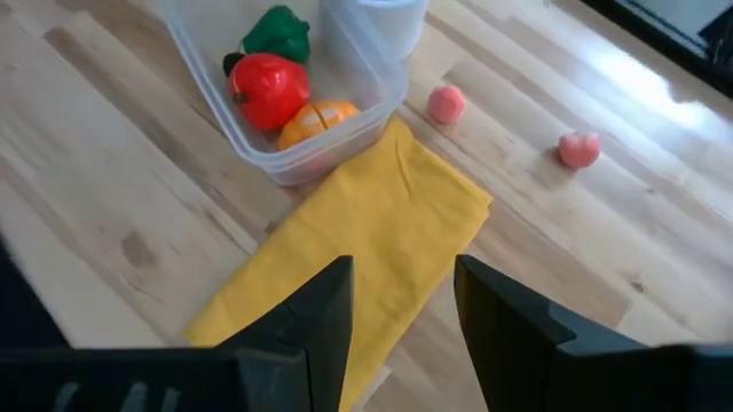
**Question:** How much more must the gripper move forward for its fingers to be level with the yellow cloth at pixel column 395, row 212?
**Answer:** Roughly 181 millimeters.

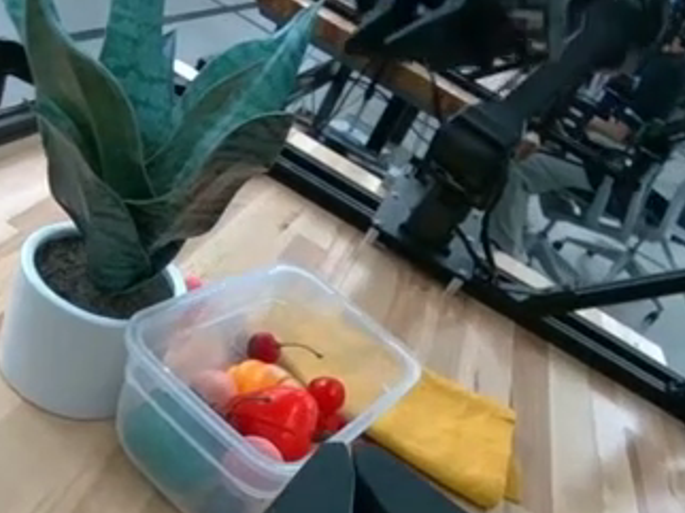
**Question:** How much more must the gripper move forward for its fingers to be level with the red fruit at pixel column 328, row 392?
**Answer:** Roughly 325 millimeters.

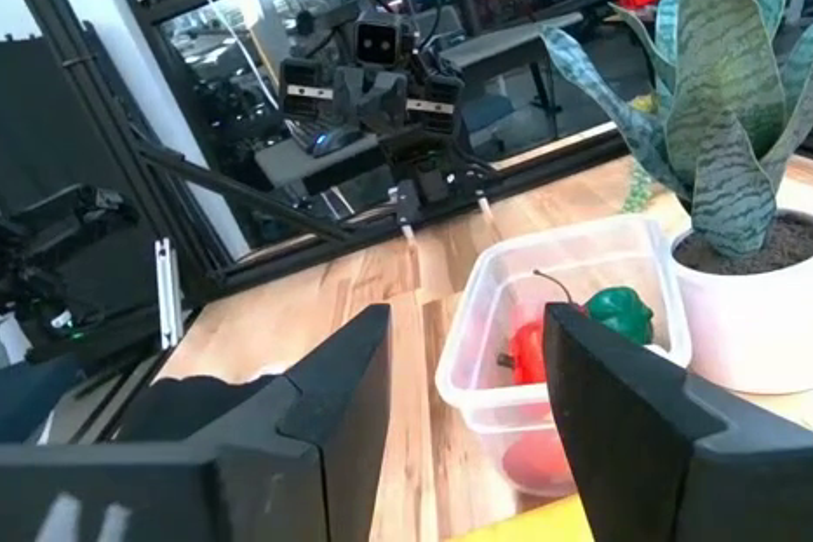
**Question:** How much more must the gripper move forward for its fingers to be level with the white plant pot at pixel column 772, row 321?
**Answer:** Roughly 162 millimeters.

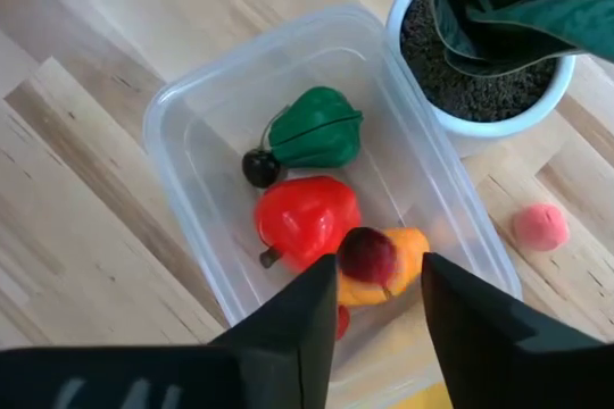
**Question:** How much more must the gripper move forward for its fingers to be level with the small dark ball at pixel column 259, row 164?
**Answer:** Roughly 124 millimeters.

